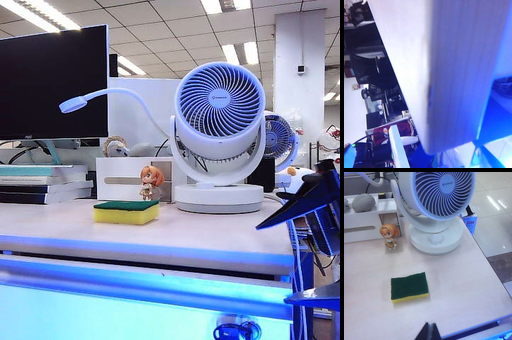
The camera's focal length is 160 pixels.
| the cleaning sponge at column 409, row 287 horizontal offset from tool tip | 100 millimetres left |
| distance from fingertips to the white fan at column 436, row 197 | 395 millimetres |
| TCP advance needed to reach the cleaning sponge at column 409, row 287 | 303 millimetres |
